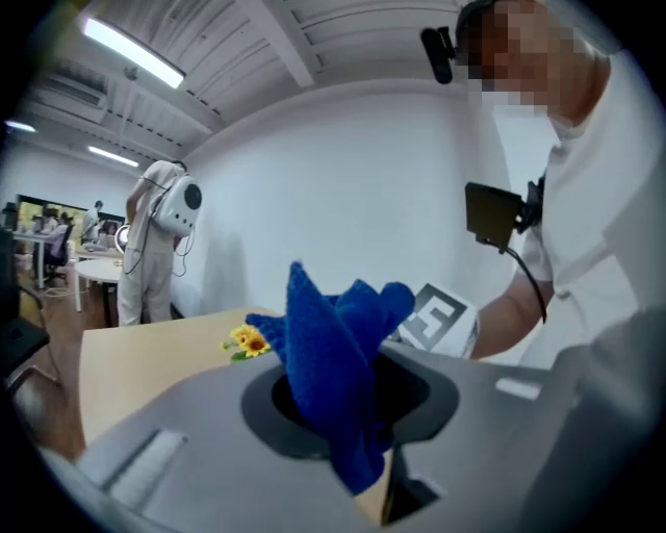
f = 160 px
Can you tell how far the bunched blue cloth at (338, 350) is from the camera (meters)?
0.061
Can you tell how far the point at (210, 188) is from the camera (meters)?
1.338
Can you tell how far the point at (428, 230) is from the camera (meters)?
0.704
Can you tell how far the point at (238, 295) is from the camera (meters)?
1.099
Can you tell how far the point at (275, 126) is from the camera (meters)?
1.083
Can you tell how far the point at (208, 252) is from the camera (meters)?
1.263
